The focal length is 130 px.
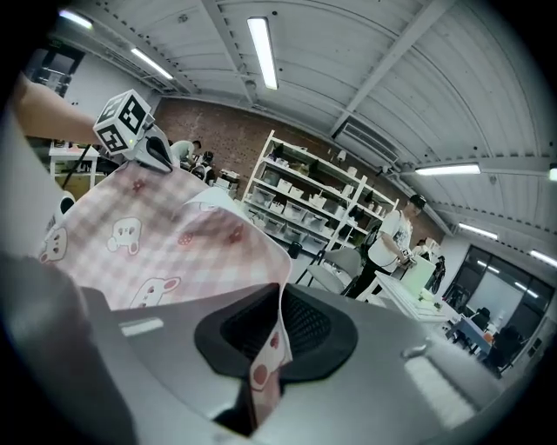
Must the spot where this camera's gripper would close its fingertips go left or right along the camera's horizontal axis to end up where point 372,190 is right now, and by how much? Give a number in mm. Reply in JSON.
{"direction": "right", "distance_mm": 1808}

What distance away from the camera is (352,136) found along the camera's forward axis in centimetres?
215.7

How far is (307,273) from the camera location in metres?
2.04

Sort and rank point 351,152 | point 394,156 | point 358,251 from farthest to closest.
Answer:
1. point 351,152
2. point 394,156
3. point 358,251

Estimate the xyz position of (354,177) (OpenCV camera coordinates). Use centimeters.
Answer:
(140.2, -80.9, 222.3)

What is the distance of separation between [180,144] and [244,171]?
151.2 centimetres

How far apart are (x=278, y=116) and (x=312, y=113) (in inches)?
33.34

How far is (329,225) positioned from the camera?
2.70m

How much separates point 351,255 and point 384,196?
5.840 feet

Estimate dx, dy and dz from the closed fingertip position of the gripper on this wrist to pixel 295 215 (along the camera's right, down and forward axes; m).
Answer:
(0.296, -0.141, 2.342)

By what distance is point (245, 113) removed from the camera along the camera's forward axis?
8.784 ft

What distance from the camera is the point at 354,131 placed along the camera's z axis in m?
2.02

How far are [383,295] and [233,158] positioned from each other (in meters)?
3.65

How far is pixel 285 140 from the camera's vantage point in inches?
110.06

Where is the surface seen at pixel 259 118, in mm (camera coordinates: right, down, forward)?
(-489, -2469, 2698)

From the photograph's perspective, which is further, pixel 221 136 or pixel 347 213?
pixel 221 136

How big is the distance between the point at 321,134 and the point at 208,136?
9.220 ft

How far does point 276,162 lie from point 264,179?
0.42 metres

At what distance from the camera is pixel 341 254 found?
1.45m

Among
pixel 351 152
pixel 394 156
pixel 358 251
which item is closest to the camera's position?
pixel 358 251

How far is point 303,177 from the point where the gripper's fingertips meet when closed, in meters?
2.38

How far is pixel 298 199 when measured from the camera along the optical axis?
2.43 meters

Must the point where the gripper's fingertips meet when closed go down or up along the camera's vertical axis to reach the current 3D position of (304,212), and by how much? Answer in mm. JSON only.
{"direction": "up", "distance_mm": 205}

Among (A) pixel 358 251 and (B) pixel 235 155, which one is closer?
(A) pixel 358 251

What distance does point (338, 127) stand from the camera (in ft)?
7.17

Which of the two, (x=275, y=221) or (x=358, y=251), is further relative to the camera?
(x=275, y=221)

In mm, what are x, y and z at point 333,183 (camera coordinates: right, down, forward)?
(1198, -824, 2763)
